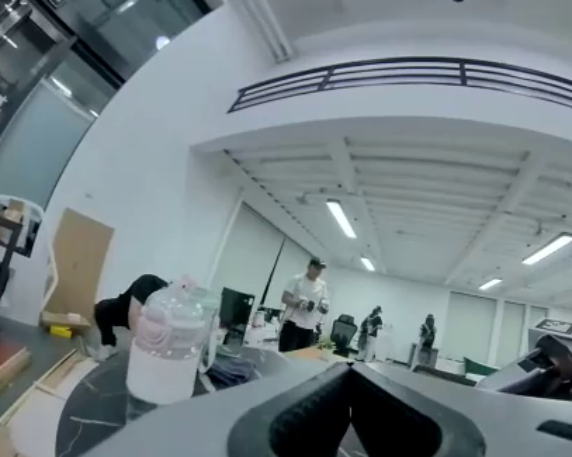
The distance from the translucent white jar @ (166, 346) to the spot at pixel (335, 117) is 1.97 m.
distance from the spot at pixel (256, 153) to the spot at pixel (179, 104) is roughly 1.26 m
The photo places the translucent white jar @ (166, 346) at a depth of 0.19 m.
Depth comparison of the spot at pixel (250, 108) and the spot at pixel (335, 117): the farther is the spot at pixel (250, 108).
